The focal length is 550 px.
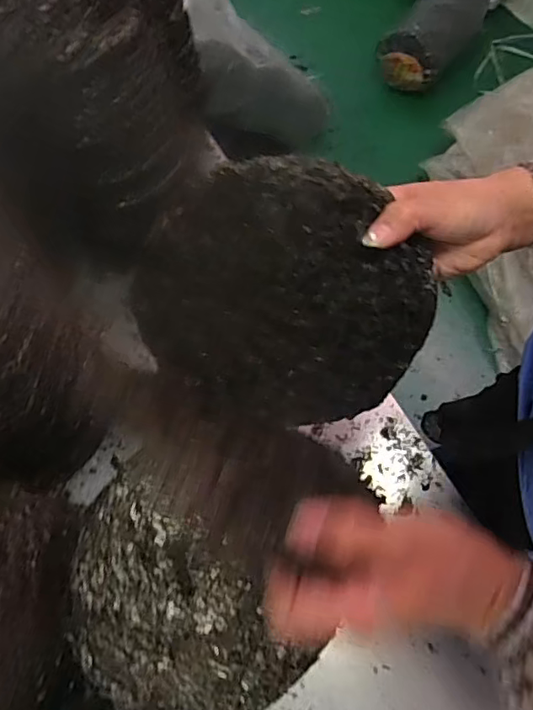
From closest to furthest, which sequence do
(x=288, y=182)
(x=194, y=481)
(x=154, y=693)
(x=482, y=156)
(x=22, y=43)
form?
(x=194, y=481) → (x=288, y=182) → (x=154, y=693) → (x=22, y=43) → (x=482, y=156)

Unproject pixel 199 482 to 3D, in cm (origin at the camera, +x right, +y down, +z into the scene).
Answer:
(-3.3, 6.3, 29.5)

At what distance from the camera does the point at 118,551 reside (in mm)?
454

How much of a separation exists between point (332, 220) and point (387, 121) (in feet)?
4.89

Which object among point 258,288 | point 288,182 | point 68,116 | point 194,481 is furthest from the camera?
point 68,116

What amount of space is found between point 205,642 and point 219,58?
1.15 meters

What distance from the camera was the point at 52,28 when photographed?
1.633 ft

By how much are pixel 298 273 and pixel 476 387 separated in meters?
1.09

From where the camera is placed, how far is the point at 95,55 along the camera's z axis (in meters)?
0.50

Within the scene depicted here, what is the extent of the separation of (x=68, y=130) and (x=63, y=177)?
0.234ft

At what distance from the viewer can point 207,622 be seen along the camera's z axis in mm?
447

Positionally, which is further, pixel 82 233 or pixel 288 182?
pixel 82 233

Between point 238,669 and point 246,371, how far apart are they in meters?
0.21

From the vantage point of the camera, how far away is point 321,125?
157.4 centimetres

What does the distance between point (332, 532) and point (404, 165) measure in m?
1.62

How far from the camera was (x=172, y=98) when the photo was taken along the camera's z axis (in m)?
0.64

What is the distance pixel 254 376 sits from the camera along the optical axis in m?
0.42

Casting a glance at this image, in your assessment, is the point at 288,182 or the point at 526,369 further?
the point at 526,369

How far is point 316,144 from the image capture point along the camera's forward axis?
1.61 m

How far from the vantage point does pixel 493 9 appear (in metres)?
1.65

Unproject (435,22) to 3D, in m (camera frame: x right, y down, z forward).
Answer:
(0.508, -1.001, 1.501)

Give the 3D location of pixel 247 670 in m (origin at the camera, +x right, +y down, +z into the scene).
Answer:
(-0.012, 0.225, 0.434)
